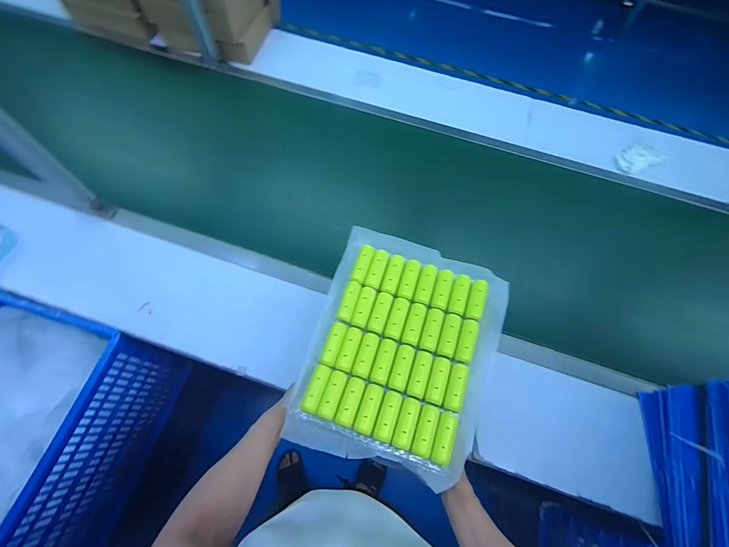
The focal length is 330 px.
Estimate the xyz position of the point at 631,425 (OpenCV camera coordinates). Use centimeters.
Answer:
(61.4, 35.0, 76.8)

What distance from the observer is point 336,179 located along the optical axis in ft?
3.663

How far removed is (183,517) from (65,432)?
510mm

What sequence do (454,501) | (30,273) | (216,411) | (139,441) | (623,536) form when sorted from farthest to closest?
(216,411) > (139,441) > (30,273) > (623,536) > (454,501)

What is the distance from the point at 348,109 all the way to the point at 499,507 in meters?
1.584

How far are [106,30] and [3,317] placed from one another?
3.764 ft

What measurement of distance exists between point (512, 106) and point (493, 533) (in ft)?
4.111

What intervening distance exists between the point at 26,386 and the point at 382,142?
3.841 feet

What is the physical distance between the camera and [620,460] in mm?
744

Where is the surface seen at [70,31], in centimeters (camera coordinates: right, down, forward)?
(-106.6, -87.9, 121.2)

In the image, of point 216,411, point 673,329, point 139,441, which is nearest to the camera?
point 139,441

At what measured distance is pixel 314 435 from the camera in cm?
56.0

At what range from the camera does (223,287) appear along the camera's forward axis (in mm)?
893

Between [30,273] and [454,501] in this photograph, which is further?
[30,273]

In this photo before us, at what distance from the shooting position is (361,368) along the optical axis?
0.571 metres

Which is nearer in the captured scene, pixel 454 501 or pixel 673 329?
pixel 454 501

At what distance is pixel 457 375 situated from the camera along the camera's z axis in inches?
22.07

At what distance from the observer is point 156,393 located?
3.330 feet

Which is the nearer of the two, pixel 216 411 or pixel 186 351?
pixel 186 351

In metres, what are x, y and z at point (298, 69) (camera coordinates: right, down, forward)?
(-0.250, -0.771, 1.260)

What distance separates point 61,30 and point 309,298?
4.465 feet

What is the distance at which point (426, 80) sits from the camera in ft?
4.077

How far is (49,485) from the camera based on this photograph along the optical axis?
708 mm
